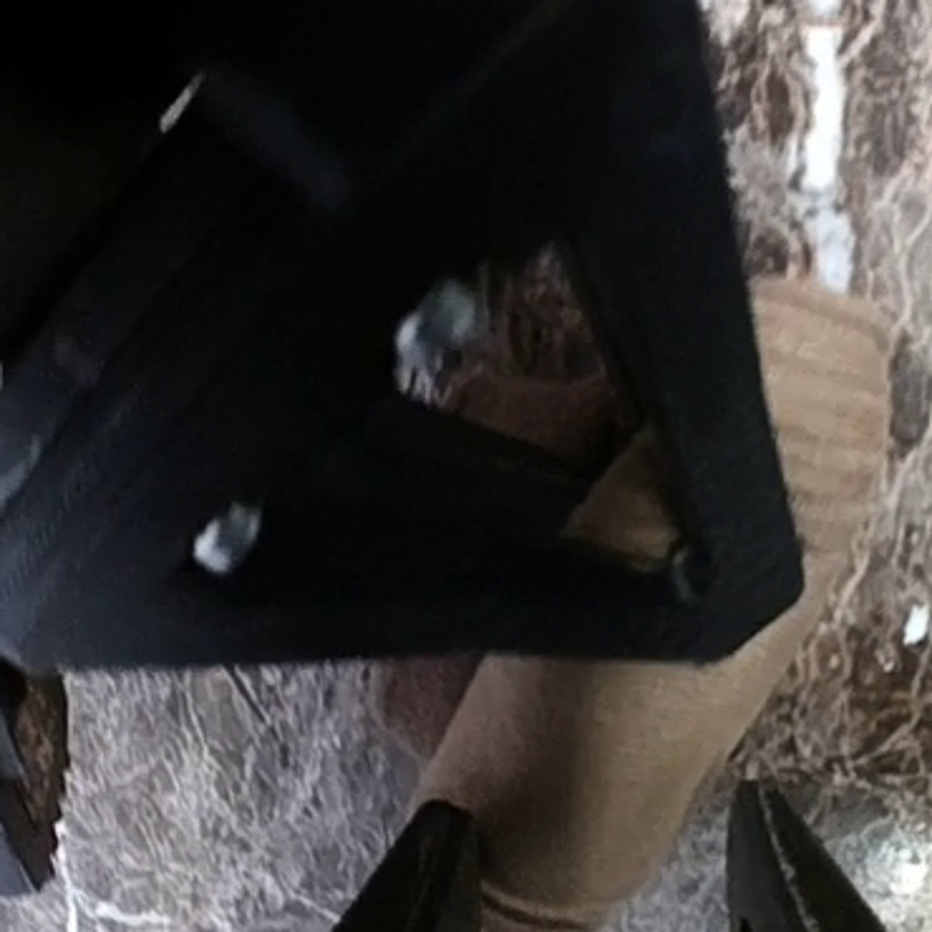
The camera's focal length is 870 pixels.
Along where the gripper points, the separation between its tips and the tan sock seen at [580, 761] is 9 millimeters.
